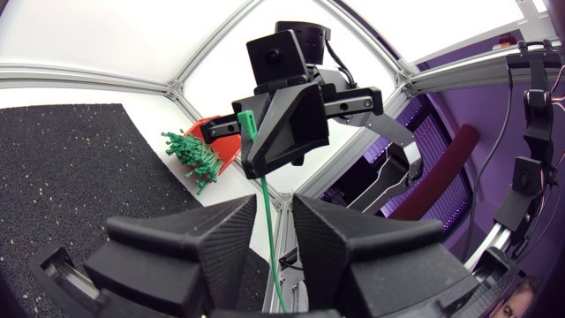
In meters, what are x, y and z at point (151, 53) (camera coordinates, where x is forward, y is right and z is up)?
(0.545, -0.422, 0.311)

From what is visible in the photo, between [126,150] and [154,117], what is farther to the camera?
[154,117]

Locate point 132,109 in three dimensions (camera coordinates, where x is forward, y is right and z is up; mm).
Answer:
(493, -429, 105)

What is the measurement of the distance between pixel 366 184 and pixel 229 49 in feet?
5.681

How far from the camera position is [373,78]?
0.729 meters

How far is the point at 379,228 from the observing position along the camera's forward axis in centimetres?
4.6

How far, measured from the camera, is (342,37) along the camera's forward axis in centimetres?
71.6

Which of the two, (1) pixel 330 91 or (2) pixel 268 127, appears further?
(1) pixel 330 91

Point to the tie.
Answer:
(267,212)

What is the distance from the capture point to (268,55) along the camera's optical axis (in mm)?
163

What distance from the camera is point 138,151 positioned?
384 mm

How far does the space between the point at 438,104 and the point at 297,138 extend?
2.838 meters

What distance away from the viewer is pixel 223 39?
2.504ft

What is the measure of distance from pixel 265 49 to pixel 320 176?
667 mm

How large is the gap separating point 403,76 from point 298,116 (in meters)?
0.773

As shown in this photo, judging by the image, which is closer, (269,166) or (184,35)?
(269,166)

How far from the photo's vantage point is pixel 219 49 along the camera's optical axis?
2.532ft

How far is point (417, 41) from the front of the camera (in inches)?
18.96
